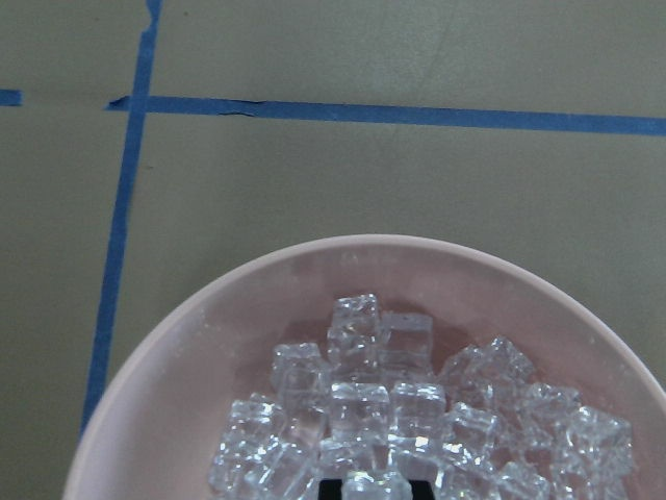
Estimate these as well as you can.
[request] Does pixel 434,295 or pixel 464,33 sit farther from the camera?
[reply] pixel 464,33
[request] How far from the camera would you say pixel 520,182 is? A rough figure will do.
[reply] 261 millimeters
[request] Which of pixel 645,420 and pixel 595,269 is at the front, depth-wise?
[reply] pixel 645,420
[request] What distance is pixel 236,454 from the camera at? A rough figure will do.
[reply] 204 millimeters
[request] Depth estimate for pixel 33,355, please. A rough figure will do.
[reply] 261 millimeters
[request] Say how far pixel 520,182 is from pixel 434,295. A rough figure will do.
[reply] 108 millimeters
